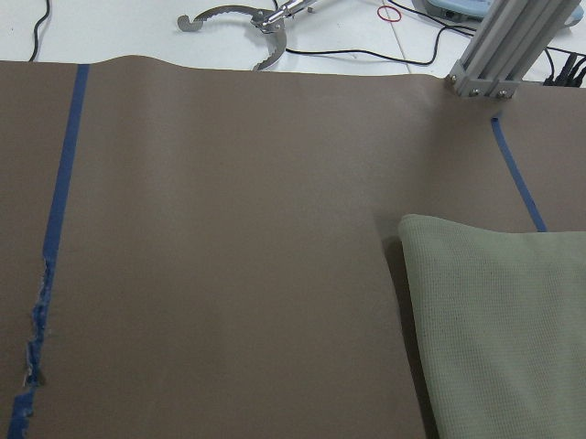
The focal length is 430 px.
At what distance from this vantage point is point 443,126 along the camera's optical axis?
424mm

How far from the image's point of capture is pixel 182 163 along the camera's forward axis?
351 mm

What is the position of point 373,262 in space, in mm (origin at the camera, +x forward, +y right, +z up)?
(332, 62, -32)

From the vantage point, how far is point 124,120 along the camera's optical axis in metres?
0.364

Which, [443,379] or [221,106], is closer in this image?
[443,379]

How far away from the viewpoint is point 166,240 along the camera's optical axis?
31.3 cm

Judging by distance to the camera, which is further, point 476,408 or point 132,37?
point 132,37

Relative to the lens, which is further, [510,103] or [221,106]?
[510,103]

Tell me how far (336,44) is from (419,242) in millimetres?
413

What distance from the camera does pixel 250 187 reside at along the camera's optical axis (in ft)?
1.149

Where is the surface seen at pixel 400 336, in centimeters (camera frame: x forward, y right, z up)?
(30.5, 7.7, -8.2)

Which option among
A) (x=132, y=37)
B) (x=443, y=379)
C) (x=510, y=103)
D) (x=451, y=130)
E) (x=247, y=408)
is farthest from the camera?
(x=132, y=37)

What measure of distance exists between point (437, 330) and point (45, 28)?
1.960 feet

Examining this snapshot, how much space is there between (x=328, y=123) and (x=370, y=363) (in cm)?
22.0

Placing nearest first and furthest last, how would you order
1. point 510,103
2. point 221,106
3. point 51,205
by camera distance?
point 51,205
point 221,106
point 510,103

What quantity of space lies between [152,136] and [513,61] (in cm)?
34.7

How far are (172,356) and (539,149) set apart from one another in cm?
39.6

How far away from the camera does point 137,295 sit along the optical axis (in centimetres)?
28.9

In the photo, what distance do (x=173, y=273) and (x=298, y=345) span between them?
10.1cm

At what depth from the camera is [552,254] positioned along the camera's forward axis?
14.34 inches

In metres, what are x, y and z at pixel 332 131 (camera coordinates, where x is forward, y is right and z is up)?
(0.397, 0.037, 0.085)

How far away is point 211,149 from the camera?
0.363m

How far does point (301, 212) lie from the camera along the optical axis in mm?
345
